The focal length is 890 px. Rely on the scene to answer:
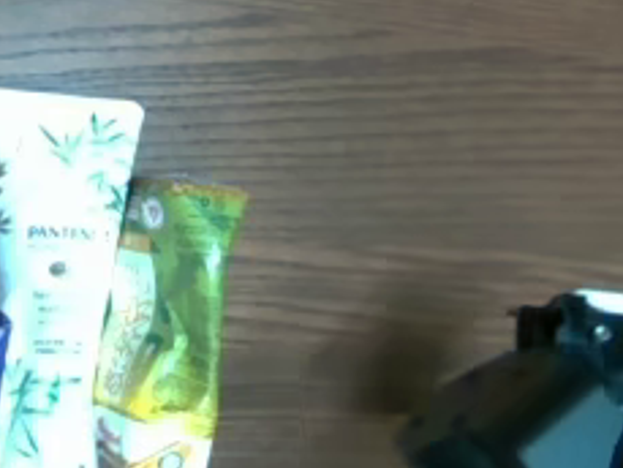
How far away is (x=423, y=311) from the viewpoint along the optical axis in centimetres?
51.3

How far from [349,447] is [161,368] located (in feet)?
0.470

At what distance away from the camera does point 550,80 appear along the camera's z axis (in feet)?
1.829

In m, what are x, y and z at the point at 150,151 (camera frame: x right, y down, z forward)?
(-0.080, -0.041, 0.434)

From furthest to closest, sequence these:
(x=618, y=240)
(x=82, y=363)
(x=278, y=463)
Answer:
1. (x=618, y=240)
2. (x=278, y=463)
3. (x=82, y=363)

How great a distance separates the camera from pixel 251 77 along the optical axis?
46.1cm

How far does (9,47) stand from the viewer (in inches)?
15.66

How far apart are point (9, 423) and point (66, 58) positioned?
0.173m

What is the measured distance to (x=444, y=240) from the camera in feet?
1.707

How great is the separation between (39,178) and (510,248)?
282 millimetres

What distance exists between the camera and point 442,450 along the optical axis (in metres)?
0.289

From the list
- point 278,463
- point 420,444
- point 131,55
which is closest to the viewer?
point 420,444

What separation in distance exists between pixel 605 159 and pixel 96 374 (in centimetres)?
34.6

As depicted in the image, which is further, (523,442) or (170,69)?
(170,69)

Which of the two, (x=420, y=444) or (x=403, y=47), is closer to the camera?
(x=420, y=444)

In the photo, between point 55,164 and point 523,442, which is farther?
point 55,164

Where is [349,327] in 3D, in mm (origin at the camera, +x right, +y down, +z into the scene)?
(17, 49, 490)

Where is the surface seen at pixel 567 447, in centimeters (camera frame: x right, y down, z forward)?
(6.9, 5.9, 27.2)

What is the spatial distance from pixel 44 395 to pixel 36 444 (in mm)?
20

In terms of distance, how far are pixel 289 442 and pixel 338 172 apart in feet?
0.469

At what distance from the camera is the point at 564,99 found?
56.2 centimetres

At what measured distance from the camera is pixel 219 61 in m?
0.452

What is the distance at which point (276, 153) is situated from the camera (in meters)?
0.468
